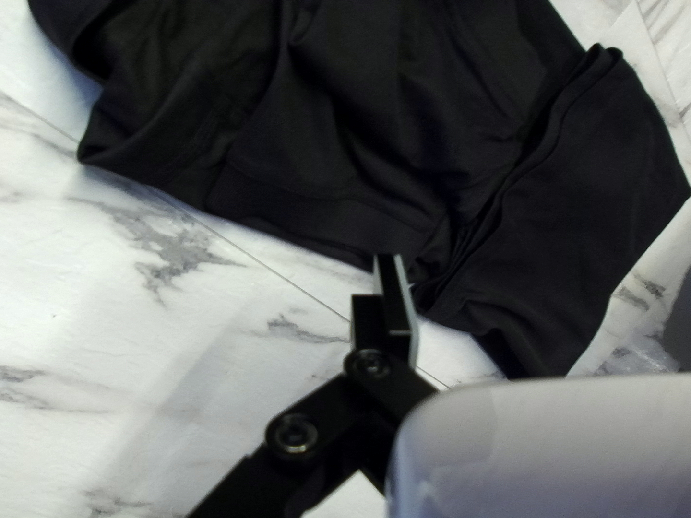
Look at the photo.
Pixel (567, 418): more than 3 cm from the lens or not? yes
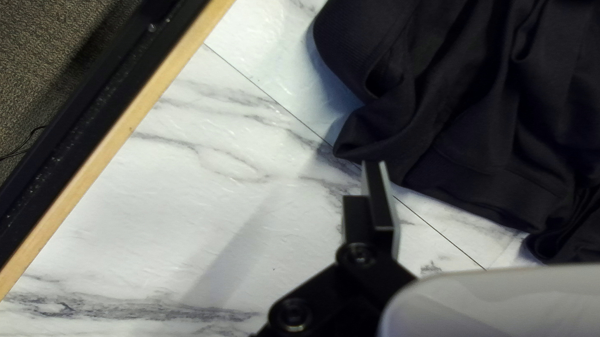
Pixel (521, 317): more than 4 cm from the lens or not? yes
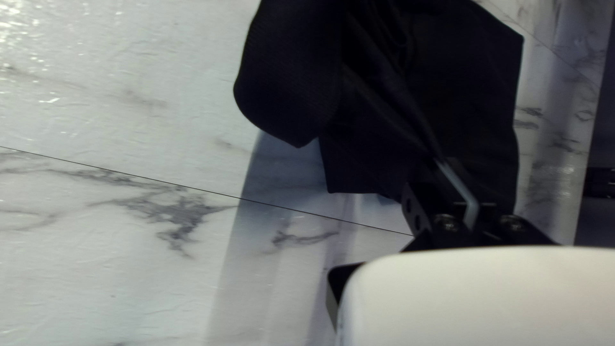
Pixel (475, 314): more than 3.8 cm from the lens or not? yes
